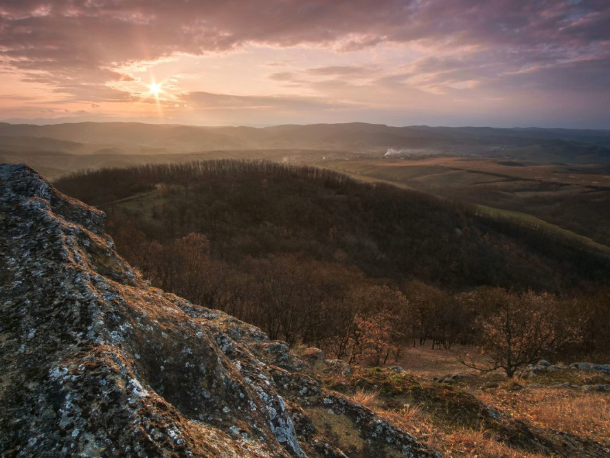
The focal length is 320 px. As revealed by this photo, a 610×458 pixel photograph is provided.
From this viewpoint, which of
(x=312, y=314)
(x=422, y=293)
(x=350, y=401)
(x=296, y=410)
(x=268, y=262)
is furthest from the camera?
(x=268, y=262)

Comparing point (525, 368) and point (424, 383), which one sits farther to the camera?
point (525, 368)

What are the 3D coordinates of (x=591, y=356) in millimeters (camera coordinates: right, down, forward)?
(26382, 11828, 30655)

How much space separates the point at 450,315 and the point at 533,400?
1099 inches

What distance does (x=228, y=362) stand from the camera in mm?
6289

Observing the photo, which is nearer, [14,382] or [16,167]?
[14,382]

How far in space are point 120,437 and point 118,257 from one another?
6091 mm

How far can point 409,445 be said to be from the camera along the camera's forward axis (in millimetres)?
7426

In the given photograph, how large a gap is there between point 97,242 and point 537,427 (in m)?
14.5

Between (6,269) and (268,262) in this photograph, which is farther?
(268,262)

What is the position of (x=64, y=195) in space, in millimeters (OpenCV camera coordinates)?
(-7954, -1082, 10316)

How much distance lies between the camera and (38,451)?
3.29m

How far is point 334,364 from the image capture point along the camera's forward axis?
1347cm

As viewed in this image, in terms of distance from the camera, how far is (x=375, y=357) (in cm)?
3013

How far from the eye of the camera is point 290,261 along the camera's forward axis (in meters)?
63.1

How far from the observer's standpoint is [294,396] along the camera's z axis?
881 cm

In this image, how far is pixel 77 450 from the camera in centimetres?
331

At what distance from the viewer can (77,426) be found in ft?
11.4

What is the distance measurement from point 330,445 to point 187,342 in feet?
11.7

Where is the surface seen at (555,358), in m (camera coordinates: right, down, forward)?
(25.11, 13.07, 33.22)

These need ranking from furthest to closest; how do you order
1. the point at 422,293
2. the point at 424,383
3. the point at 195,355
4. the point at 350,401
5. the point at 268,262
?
the point at 268,262, the point at 422,293, the point at 424,383, the point at 350,401, the point at 195,355

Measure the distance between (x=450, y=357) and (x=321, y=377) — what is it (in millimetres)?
27038

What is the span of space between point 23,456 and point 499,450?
10292mm
